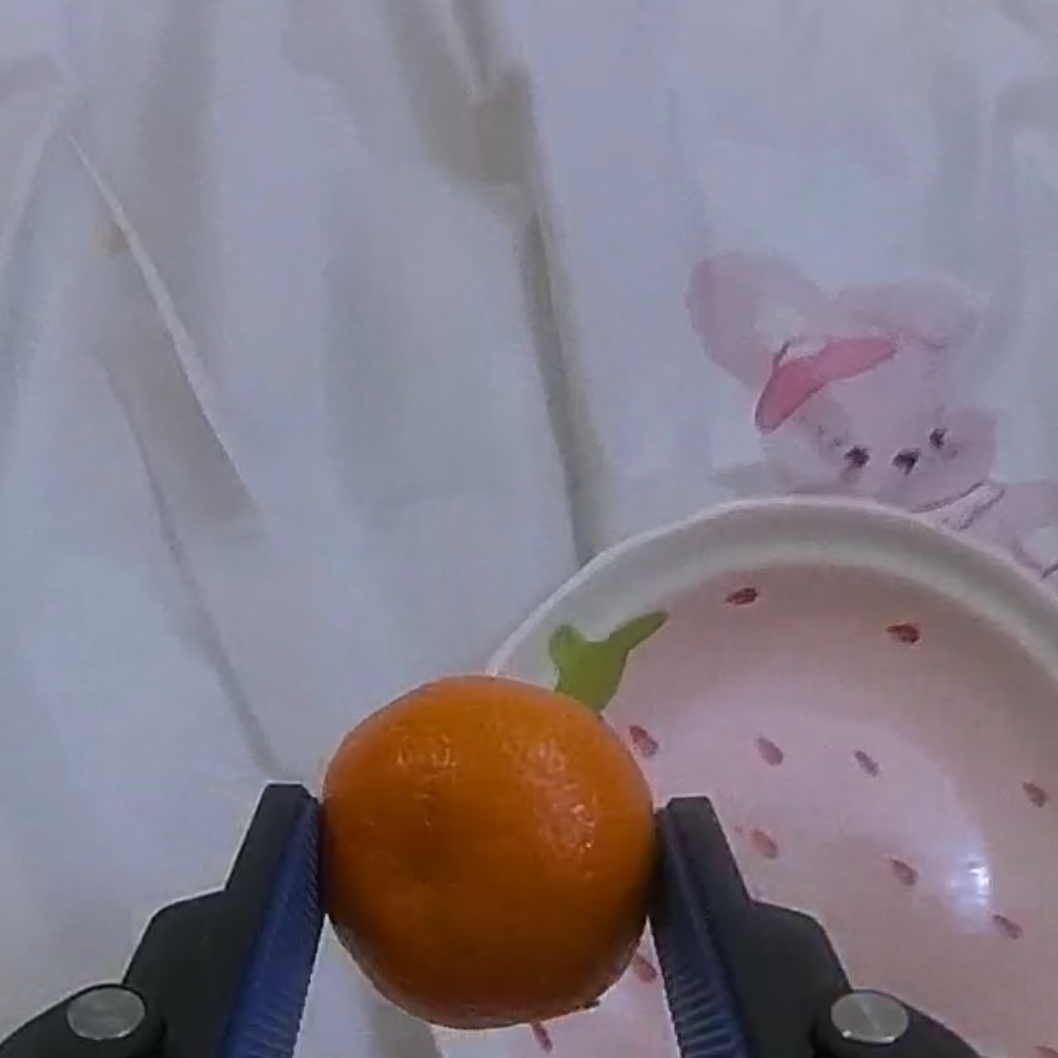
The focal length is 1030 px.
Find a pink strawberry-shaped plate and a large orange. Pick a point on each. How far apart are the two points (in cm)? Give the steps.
Pink strawberry-shaped plate: pixel (924, 761), depth ≈ 24.9 cm
Large orange: pixel (490, 814), depth ≈ 10.7 cm
Difference in the image plane ≈ 11.8 cm
Depth difference = 24.9 − 10.7 = 14.2 cm
Straight-line distance = √(difference in the image plane² + depth difference²) = √(11.8² + 14.2²) = 18.5 cm
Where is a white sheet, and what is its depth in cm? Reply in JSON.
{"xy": [314, 168], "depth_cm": 30.5}
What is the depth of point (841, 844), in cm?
24.0
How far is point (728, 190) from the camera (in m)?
0.319
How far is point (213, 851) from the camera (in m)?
0.218
